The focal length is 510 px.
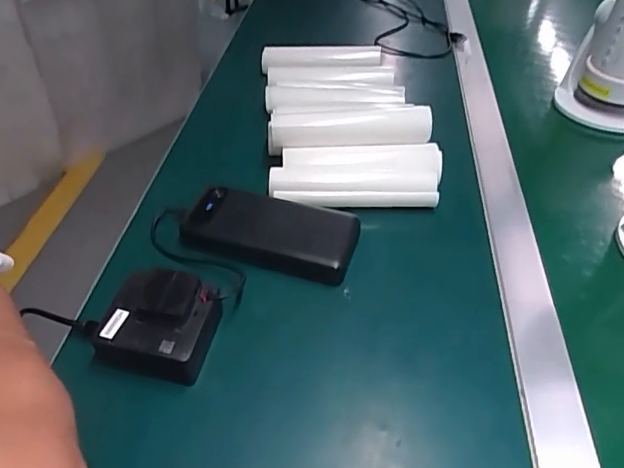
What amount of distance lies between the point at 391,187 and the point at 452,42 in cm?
30.7

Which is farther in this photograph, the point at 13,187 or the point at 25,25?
the point at 13,187

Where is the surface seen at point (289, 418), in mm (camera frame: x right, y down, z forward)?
(-16, 130, 361)

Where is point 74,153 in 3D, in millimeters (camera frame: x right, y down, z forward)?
(-771, -262, 1609)

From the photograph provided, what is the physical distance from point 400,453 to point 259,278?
17.9 cm

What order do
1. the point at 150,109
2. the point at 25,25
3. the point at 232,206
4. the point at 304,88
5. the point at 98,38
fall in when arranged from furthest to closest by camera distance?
the point at 150,109
the point at 98,38
the point at 25,25
the point at 304,88
the point at 232,206

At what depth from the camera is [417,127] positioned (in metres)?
0.508

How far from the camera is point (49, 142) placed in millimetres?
1537

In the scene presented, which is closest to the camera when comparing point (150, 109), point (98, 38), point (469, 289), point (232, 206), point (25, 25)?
point (469, 289)

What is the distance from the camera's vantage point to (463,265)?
1.469 ft

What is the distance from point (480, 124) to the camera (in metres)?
0.645

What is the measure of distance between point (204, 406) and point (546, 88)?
531 mm

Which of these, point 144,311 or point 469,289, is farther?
point 469,289

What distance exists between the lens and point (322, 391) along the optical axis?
1.224 feet

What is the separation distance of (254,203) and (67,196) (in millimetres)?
1467

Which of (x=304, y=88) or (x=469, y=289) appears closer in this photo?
(x=469, y=289)

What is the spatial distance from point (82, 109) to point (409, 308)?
140.5 centimetres

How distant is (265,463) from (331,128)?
312 mm

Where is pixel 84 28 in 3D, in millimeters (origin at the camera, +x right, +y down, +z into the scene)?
(-613, -553, 1337)

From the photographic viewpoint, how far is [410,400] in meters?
0.368

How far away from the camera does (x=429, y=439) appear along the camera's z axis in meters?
0.350

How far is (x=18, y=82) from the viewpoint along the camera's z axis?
4.429ft

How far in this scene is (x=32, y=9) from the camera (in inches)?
46.55
